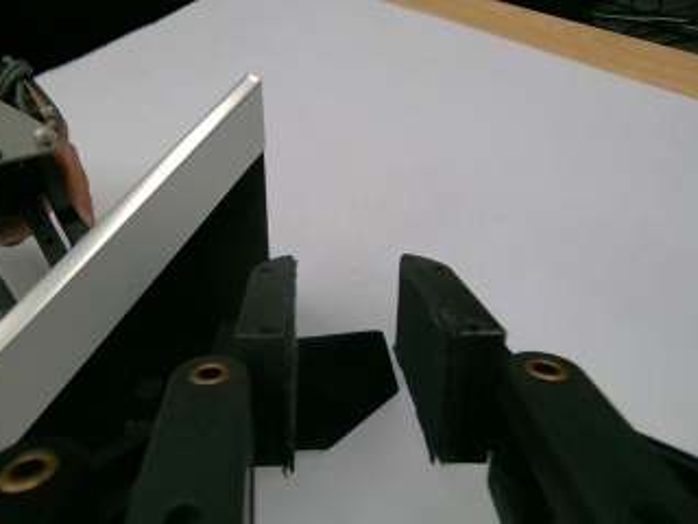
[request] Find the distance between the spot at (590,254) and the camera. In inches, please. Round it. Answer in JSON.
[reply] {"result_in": 11}
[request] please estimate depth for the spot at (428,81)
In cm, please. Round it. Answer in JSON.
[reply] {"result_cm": 42}
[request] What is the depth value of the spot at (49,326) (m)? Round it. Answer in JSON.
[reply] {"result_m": 0.10}
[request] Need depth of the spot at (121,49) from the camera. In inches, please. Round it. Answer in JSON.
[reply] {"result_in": 20}
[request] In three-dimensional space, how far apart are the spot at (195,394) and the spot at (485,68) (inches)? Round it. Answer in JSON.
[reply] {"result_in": 17}
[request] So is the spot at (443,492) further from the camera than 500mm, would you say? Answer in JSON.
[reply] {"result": false}
